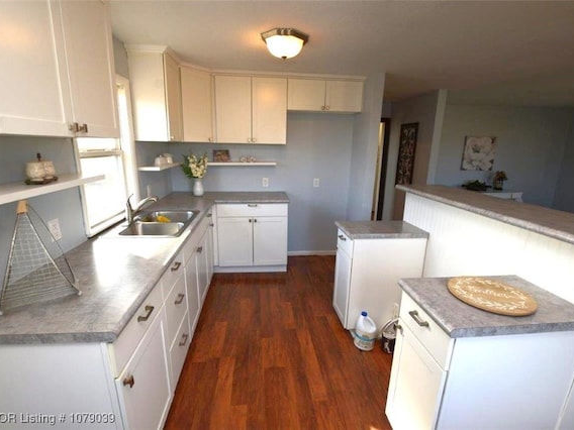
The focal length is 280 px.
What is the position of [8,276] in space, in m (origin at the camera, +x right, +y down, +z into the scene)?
(-1.03, 0.23, 1.01)

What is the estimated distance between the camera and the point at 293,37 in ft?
6.46

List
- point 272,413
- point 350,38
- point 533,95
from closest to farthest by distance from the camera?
point 272,413
point 350,38
point 533,95

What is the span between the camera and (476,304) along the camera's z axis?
3.82ft

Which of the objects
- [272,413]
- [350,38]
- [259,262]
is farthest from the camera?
[259,262]

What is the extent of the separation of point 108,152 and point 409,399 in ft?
8.41

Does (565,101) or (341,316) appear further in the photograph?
(565,101)

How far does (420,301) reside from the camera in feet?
4.02

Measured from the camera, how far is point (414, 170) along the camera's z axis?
453 cm

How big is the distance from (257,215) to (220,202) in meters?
0.44

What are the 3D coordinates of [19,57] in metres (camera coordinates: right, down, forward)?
(-0.93, -0.55, 0.95)

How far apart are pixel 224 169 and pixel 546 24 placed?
3.15m

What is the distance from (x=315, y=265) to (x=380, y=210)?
2590 millimetres

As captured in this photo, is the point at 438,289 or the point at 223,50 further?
the point at 223,50

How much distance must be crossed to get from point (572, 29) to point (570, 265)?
1.84 meters

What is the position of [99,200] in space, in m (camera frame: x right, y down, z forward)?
(-1.43, -0.11, 2.08)

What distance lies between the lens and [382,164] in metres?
5.45

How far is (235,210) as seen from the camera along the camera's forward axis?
3.17 m

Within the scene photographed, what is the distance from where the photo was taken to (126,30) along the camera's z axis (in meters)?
2.05

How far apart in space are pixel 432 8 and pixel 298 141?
7.10 ft

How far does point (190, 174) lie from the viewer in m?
3.25

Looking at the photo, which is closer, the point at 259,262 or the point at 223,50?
the point at 223,50

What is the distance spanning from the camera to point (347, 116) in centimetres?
370
